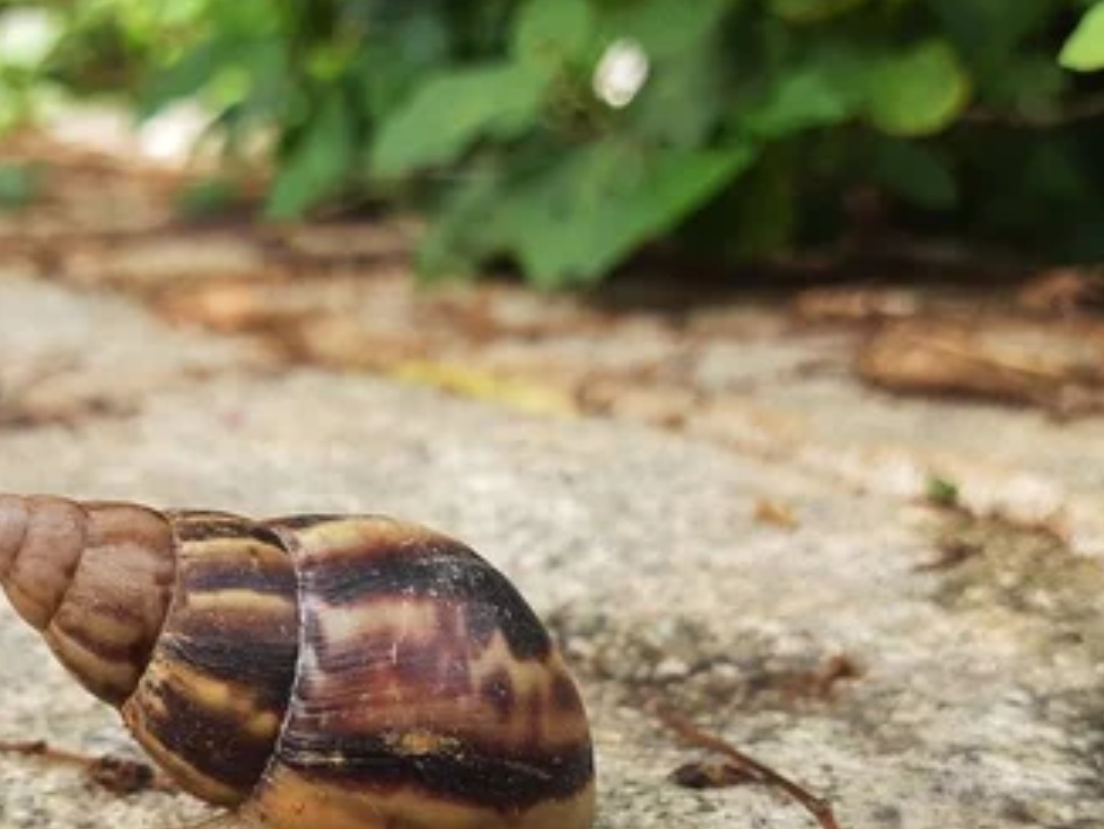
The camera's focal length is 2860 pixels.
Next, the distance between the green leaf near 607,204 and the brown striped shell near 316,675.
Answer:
Roughly 292 millimeters
